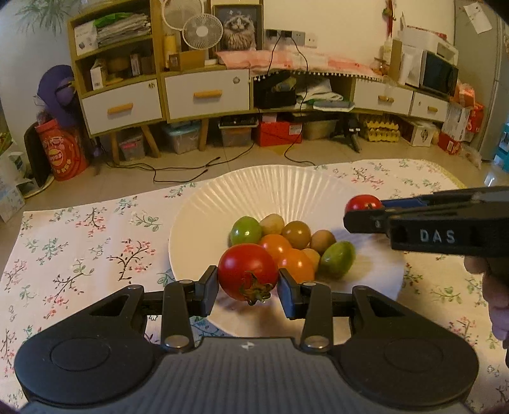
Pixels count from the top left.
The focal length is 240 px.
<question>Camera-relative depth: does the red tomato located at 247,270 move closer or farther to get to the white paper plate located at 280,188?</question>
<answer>Farther</answer>
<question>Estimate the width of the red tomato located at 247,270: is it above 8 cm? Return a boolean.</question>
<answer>False</answer>
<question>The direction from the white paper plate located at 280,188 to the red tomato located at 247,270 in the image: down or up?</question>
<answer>Down</answer>
